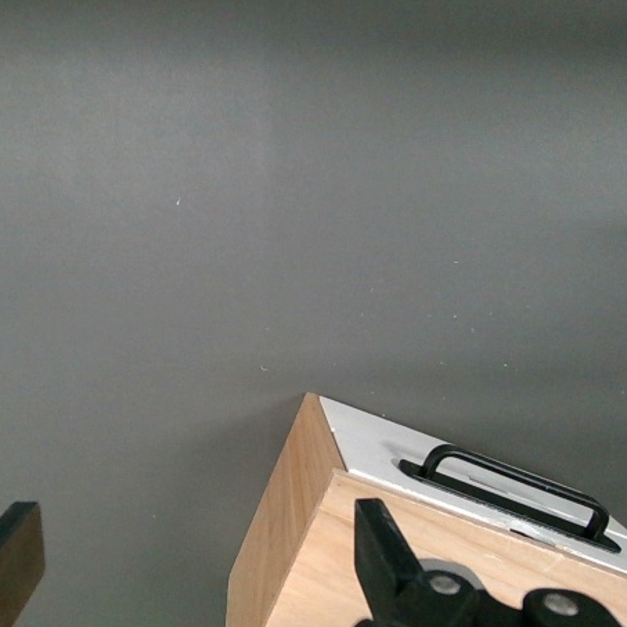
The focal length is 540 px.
[request] How far are the fingers' ends from the black bar handle?
[reply] 17.0 inches
